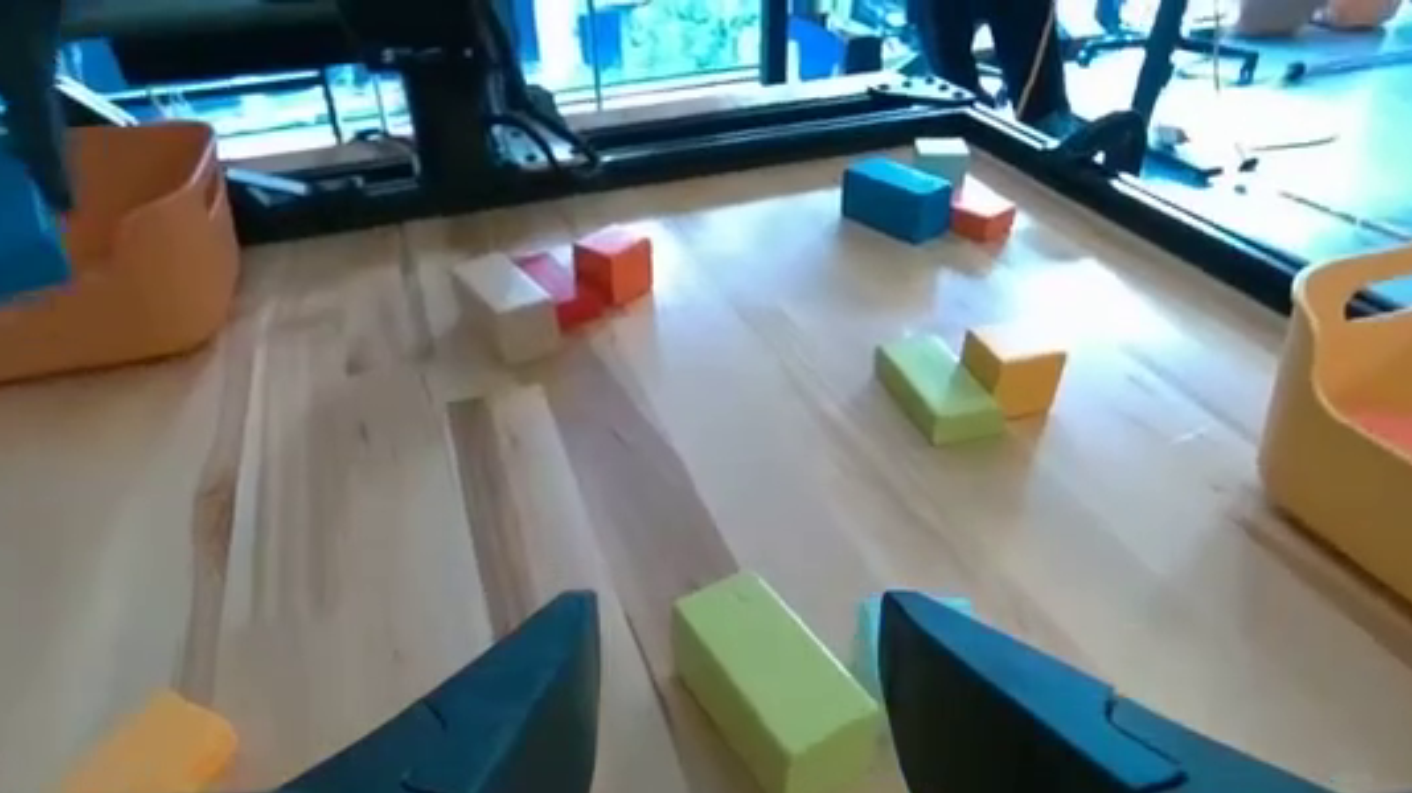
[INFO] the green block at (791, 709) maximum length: 6.5 cm.
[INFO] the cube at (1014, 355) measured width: 3.7 cm.
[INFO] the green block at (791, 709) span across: 3.8 cm.
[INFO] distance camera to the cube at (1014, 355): 34.7 cm.
